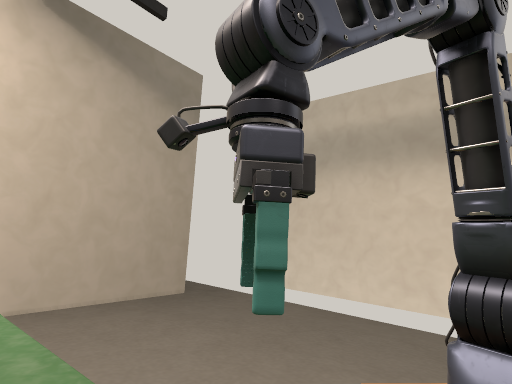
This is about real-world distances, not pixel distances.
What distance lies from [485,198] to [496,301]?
6.71 inches

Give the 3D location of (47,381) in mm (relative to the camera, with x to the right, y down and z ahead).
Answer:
(-408, 371, 623)

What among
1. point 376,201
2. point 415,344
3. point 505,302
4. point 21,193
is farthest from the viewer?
point 376,201

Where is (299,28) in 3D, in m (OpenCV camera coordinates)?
(0.037, -0.138, 0.268)

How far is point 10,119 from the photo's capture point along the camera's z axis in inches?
155.29

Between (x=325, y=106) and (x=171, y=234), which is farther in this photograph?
(x=325, y=106)

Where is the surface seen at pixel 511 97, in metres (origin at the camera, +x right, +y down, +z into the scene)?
(0.450, -0.166, 0.560)

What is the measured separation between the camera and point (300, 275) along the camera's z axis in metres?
6.928

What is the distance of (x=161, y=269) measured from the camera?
5557mm

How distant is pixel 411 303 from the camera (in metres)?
5.513

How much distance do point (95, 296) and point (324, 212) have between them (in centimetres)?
450.0

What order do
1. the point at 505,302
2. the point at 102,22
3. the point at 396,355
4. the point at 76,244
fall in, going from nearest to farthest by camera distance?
the point at 505,302 → the point at 396,355 → the point at 76,244 → the point at 102,22

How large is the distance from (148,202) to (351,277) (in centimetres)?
407.3

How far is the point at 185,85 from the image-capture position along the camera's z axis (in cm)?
612.2

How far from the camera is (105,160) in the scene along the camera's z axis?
4.855m

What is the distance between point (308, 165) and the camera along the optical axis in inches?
10.81

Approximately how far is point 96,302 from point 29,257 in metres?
1.144

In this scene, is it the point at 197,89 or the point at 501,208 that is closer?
the point at 501,208

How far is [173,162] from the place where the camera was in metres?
5.838

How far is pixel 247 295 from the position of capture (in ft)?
19.823

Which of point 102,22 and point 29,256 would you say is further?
point 102,22

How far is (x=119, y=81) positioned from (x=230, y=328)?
408.6 cm

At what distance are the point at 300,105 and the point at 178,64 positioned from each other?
636.2cm
